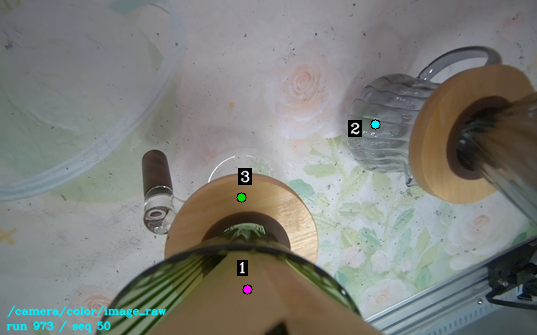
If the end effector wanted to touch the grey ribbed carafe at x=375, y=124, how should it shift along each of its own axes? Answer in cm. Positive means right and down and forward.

(12.1, -3.2, 12.8)

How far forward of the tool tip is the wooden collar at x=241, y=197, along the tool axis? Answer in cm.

3.2

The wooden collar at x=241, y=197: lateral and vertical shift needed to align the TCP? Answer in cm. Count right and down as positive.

(-1.1, -1.8)

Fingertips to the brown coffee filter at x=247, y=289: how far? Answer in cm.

4.3

